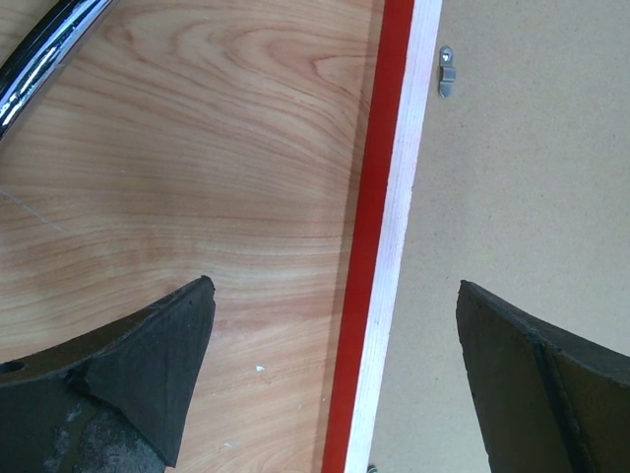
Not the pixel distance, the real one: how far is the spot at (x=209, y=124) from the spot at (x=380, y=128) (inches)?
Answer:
Approximately 3.0 inches.
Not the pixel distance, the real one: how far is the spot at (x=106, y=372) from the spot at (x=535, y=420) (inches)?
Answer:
Approximately 3.5 inches.
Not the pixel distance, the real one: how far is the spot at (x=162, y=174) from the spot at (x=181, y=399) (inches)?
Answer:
Approximately 3.2 inches.
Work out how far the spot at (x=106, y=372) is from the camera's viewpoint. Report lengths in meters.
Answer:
Approximately 0.082 meters.
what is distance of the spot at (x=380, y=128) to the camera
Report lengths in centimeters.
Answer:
Approximately 19.5 centimeters.
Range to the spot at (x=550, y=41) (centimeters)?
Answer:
Approximately 22.9 centimeters.
